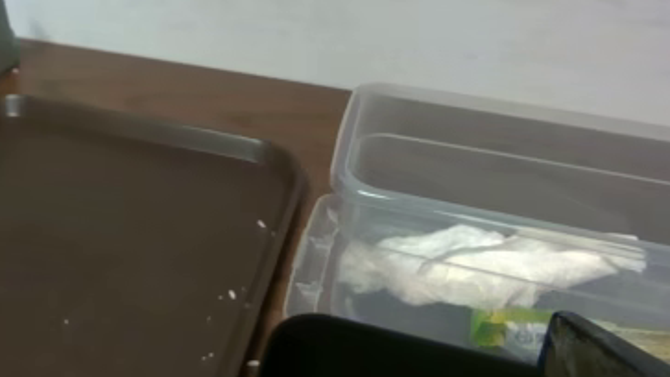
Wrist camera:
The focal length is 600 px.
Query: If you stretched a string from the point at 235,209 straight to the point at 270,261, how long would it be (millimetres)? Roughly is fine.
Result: 61 millimetres.
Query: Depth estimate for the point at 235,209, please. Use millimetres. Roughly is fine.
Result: 419 millimetres.
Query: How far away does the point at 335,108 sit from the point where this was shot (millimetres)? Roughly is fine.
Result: 581 millimetres.
